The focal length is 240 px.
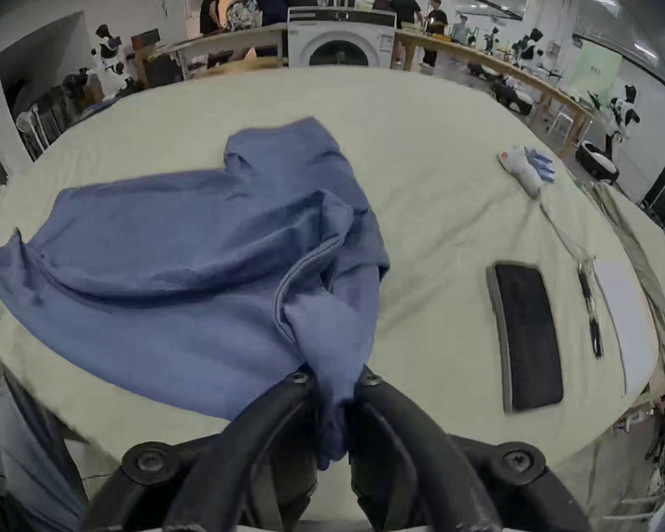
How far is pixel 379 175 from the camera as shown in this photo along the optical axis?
1.034 feet

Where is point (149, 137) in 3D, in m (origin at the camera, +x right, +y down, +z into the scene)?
(-0.416, -0.289, 0.398)

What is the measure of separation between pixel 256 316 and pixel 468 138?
0.52 m

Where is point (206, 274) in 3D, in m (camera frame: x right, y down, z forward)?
(-0.112, 0.008, 0.198)

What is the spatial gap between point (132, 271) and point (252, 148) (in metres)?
0.23

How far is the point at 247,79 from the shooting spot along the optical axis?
62.5cm

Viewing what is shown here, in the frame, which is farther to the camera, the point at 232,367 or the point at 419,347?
the point at 419,347

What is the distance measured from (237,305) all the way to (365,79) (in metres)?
0.79

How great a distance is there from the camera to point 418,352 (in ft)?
0.61

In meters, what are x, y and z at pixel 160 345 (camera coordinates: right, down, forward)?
(-0.131, 0.061, 0.149)

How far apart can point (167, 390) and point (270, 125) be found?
439 mm

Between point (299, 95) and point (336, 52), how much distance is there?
0.97 m

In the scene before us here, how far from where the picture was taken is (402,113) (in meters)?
0.46

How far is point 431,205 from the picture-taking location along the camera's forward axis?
283 mm

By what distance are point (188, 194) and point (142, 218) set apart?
74 mm

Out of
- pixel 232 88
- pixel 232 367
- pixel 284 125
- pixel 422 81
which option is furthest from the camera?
pixel 422 81

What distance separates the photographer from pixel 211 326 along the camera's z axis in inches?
6.04

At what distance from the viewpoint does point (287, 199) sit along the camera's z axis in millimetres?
259

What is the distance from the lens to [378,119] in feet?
1.40

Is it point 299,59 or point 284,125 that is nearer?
point 284,125

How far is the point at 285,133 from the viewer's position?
1.121 ft

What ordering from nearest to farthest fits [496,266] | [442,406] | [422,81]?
1. [442,406]
2. [496,266]
3. [422,81]

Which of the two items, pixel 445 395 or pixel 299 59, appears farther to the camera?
pixel 299 59
